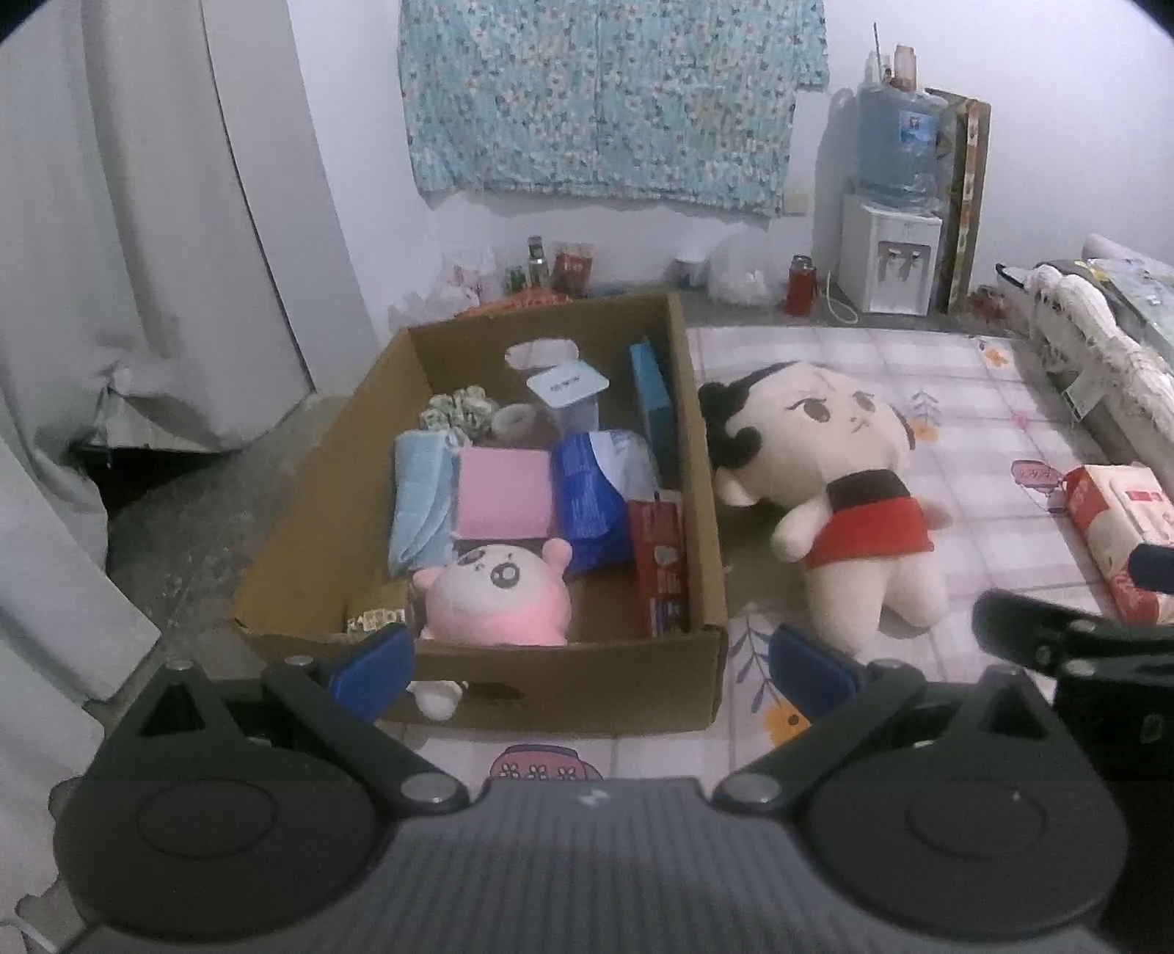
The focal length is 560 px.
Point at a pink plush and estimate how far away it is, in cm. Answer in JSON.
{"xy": [492, 595], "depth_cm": 32.1}
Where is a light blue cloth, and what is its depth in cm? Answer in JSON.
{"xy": [420, 494], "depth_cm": 45.0}
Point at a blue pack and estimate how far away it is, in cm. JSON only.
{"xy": [595, 492], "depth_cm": 41.6}
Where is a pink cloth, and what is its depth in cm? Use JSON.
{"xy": [503, 494], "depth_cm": 44.1}
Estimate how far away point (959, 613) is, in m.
0.341
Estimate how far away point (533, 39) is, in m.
1.230
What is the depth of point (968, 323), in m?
1.508
